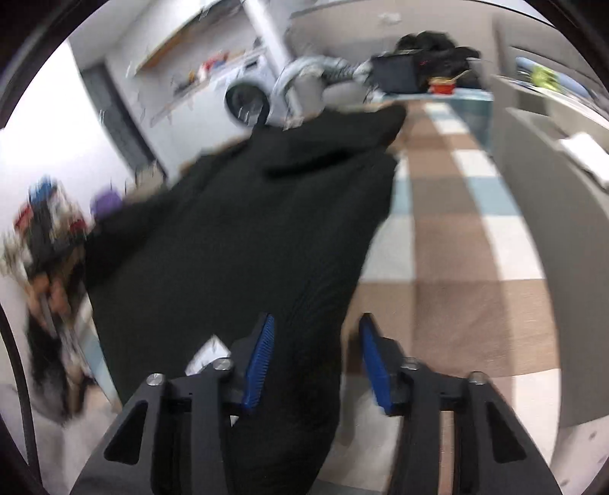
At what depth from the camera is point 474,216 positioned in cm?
18.5

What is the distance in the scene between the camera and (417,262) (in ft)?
0.58

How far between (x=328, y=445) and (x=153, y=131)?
3888 mm

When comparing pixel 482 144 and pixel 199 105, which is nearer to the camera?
pixel 482 144

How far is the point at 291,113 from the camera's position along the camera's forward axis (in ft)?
6.20

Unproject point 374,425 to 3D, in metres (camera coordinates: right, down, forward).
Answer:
(0.036, 0.098, 0.111)

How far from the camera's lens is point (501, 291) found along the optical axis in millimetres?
134

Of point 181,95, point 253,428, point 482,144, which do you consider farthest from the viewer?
point 181,95

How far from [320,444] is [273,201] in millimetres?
237

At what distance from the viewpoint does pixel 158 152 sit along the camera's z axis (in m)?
2.65

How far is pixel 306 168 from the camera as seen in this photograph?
28.2cm

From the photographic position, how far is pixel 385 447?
0.10m

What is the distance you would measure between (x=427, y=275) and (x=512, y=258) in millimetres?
84

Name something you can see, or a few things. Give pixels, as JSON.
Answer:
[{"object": "sweater", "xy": [236, 236]}]

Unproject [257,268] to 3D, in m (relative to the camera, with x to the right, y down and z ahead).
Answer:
(-0.050, 0.005, 0.202)

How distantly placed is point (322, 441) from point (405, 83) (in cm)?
127.5

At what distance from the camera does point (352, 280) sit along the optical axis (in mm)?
173

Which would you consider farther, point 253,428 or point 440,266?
point 440,266
